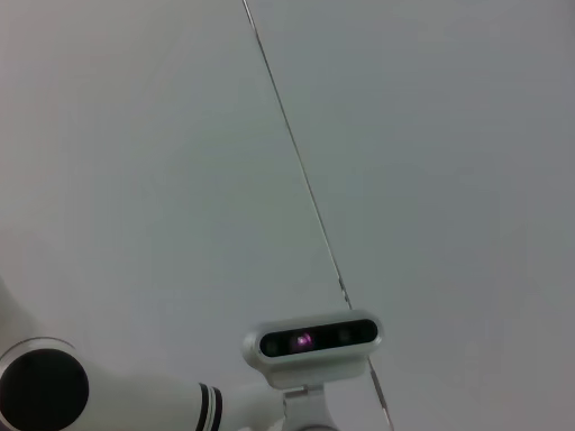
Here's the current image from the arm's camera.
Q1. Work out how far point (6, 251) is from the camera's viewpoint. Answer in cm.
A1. 80.6

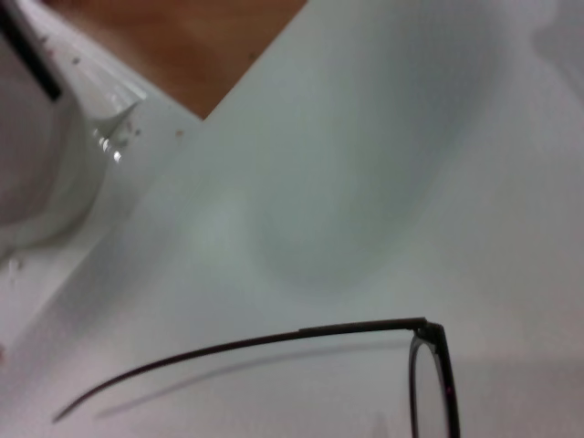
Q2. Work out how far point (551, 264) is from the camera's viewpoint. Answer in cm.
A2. 27.9

